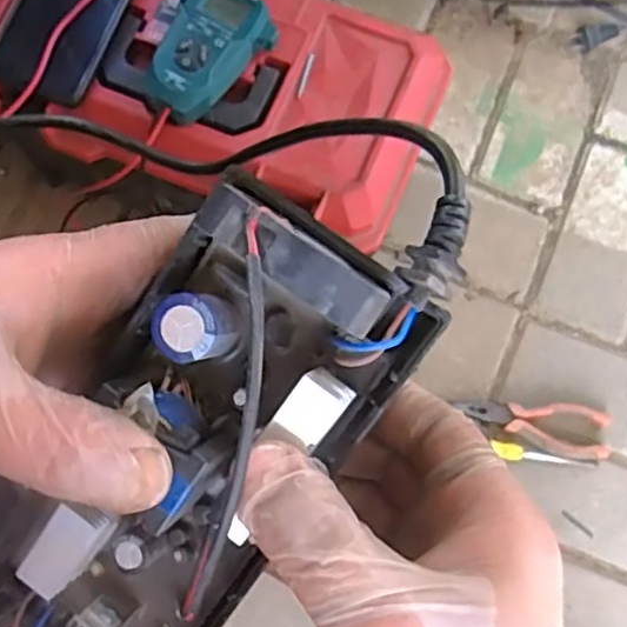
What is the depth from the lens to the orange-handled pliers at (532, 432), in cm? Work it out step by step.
Edge pixels: (465, 416), (610, 417)
Physical size across the line of sight ≈ 13.2 cm
Size in pixels = √((610 − 465)² + (417 − 416)²) = 145 px
Focal length ≈ 730 px
Depth = focal length × physical size ÷ size in pixels = 730 × 13.2 ÷ 145 = 66.5 cm
